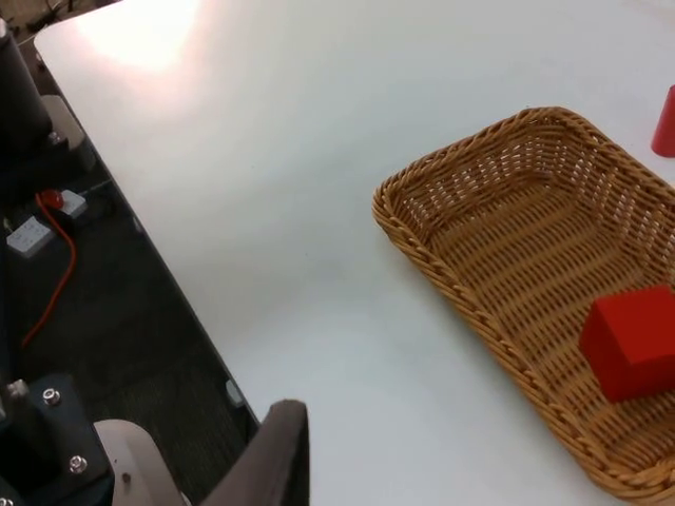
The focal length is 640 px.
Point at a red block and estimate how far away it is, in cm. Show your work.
Location: (627, 343)
Edge pixels: (621, 294), (642, 396)
Size in pixels = √((642 - 621)² + (396 - 294)²) = 104 px
Physical size ≈ 6.5 cm
Distance from the camera = focal length · physical size / size in pixels = 640 · 6.5 / 104 = 40.0 cm
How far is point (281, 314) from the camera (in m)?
0.496
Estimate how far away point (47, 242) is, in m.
1.683
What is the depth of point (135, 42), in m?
0.797
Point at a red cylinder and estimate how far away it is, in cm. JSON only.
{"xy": [664, 136], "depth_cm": 57.7}
